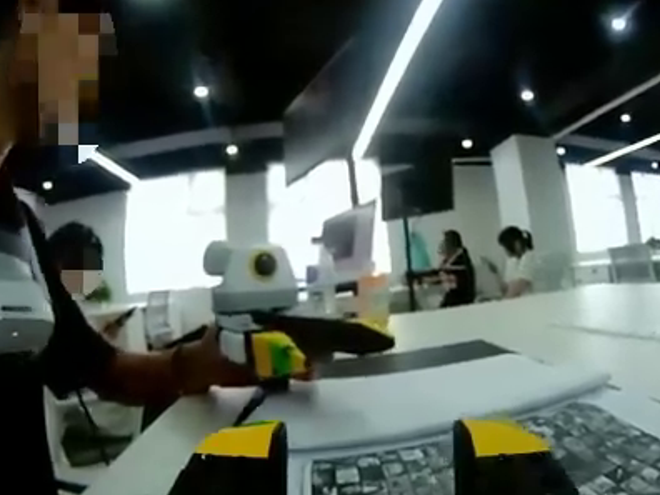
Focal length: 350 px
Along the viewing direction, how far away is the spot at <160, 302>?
3.77 m
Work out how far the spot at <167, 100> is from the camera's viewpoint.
3.25 m
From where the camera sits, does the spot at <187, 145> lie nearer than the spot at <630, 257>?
No
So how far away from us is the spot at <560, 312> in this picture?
0.63 m
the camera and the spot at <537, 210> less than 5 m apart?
Yes
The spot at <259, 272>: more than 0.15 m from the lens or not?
Yes
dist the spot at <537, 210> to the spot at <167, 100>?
4.56 m
